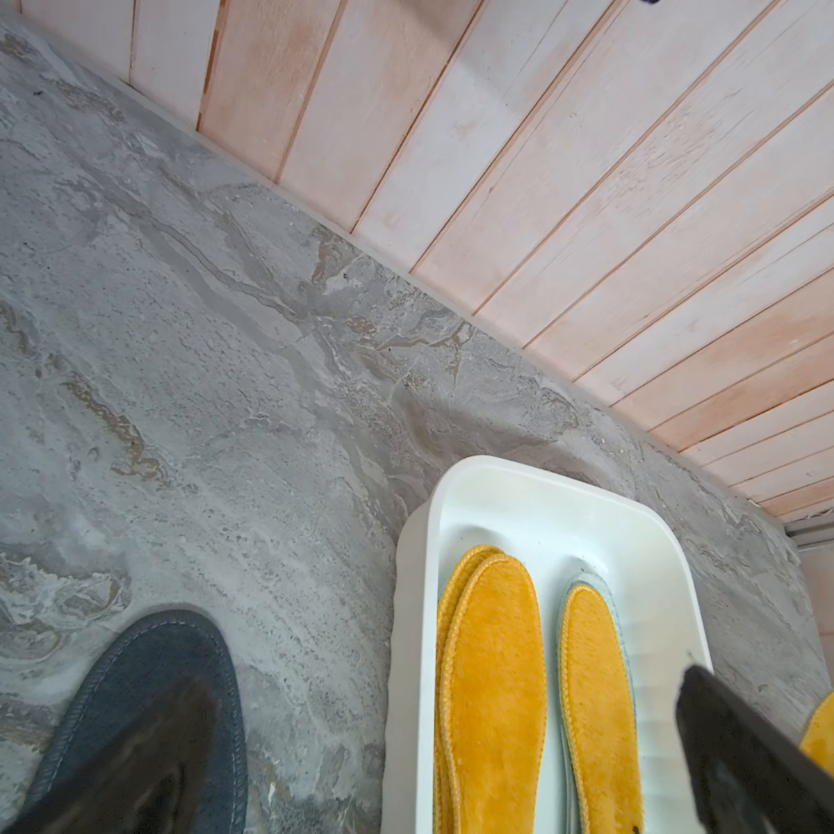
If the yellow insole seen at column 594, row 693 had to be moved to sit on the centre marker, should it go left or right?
Left.
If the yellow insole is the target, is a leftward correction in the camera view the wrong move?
Yes.
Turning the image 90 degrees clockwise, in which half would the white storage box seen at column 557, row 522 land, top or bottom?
Bottom.
